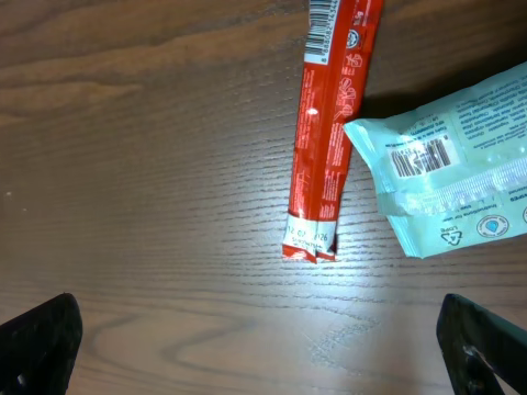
wrist-cam TCP alignment to the mint packet at (489, 160)	Right 9.9 centimetres; up 2.2 centimetres.
fingertip distance (the red stick pack at (344, 20))	13.4 centimetres.
offset from gripper axis to the barcode at (429, 155)	Right 7.7 centimetres; up 2.3 centimetres.
gripper advance to level with the barcode at (429, 155)	7.9 centimetres.
the mint packet at (489, 160) ahead of fingertips along the gripper's pointing direction	7.2 centimetres.
